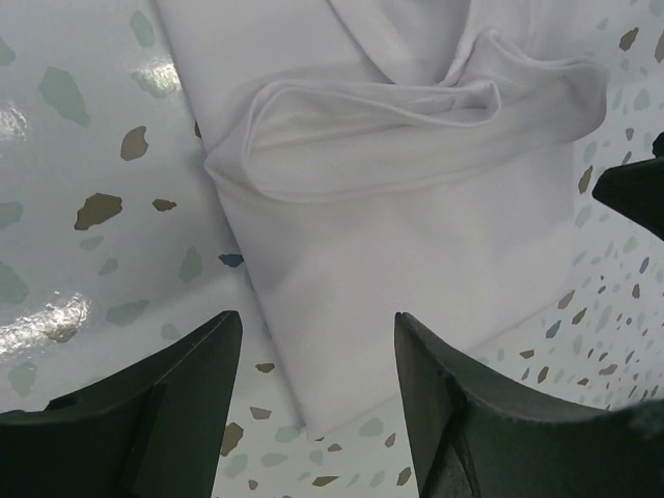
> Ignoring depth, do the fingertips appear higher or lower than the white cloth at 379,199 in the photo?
lower
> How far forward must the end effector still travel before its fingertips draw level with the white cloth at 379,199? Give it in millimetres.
approx. 81 mm
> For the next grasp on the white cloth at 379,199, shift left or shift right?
right
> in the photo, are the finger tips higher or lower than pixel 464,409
higher
